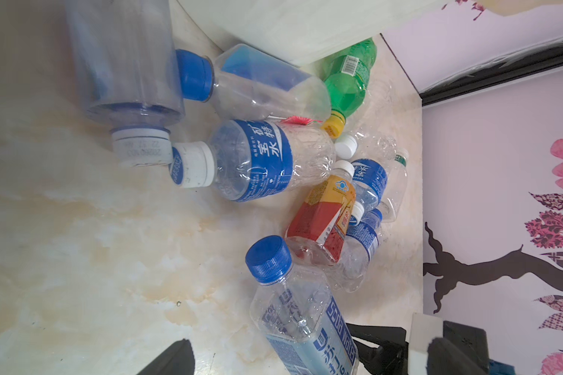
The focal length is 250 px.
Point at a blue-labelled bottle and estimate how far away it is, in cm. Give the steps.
Position in the image: (295, 313)
Endpoints: (263, 333), (335, 302)
Size in the image = sqrt((335 - 263)^2 + (333 - 302)^2) = 78 px
Physical size: about 6.2 cm
Depth = focal length * physical size / size in the image = 250 * 6.2 / 78 = 19.9 cm
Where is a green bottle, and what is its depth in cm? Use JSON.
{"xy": [350, 64], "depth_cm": 32.9}
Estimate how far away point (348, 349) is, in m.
0.227
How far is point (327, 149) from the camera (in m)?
0.266
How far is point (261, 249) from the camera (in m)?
0.185
